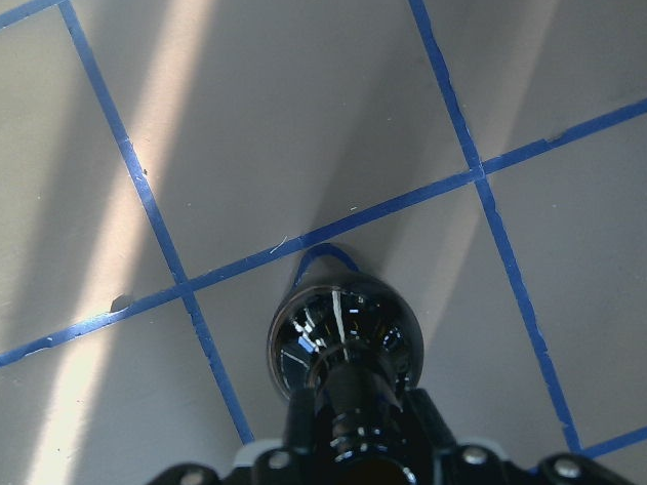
| pixel column 41, row 319 z-depth (m) | 0.379 |
| pixel column 635, row 463 distance from viewpoint (m) | 0.370 |
| pixel column 81, row 449 depth (m) | 0.389 |
| direct distance pixel column 463, row 378–pixel column 41, row 319 (m) | 0.337 |
| nearer to lens (pixel column 463, row 469 / pixel column 476, row 391) | pixel column 463, row 469 |
